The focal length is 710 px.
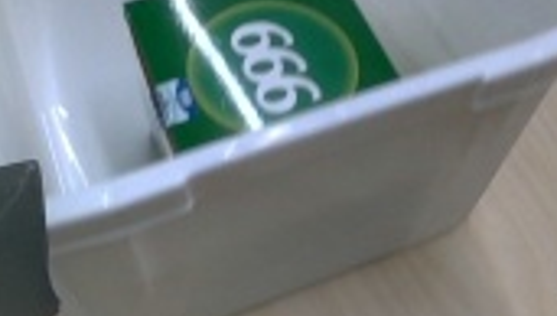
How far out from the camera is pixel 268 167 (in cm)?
16.1

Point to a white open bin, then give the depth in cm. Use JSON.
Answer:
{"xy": [343, 184], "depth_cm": 19.7}

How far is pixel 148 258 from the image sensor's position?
7.40 inches

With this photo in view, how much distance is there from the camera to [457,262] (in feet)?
0.908

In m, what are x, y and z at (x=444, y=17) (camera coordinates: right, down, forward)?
(0.059, -0.050, 0.253)

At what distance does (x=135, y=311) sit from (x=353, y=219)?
7.4 cm

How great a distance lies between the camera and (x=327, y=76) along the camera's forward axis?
8.73 inches

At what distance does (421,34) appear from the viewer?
0.879 feet

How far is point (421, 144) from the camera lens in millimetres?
196

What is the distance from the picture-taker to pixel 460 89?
0.167 m

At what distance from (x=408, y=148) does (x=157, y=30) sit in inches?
3.58

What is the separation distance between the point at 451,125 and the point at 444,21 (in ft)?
0.245

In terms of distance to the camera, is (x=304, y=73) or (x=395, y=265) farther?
(x=395, y=265)

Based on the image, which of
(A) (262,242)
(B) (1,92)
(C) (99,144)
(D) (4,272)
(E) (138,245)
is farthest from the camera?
(C) (99,144)

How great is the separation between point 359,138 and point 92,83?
182 mm

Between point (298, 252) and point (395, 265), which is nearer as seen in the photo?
point (298, 252)

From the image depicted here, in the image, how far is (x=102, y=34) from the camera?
0.328m

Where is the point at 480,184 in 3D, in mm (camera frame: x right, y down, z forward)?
(69, 9, 245)
